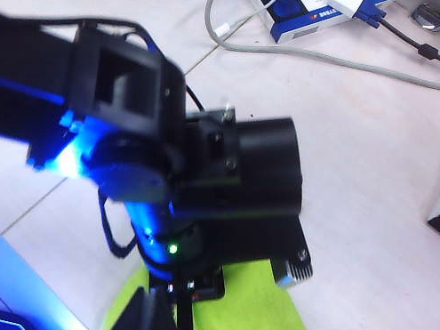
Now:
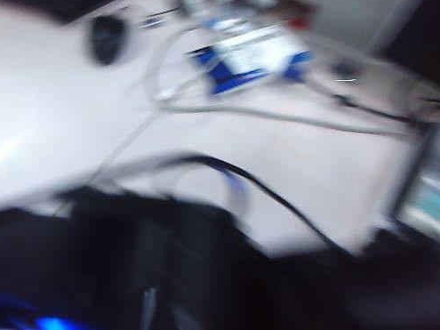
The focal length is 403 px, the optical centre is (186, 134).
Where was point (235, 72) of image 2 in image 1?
[301, 9]
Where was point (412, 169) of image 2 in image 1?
out of view
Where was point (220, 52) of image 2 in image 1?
out of view
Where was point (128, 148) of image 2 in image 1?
hidden
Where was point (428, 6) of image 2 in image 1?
out of view
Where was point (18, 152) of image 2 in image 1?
hidden
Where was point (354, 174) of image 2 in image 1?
[431, 138]
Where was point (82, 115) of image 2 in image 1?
hidden
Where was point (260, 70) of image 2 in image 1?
[334, 8]
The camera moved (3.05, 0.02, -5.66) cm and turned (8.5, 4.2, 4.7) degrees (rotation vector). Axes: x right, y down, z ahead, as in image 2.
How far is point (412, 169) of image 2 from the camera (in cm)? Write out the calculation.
Same point in image 1: out of view, so can't triangulate
Depth ≈ 51.6 cm
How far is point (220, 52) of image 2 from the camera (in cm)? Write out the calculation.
Same point in image 1: out of view, so can't triangulate
Depth ≈ 65.2 cm
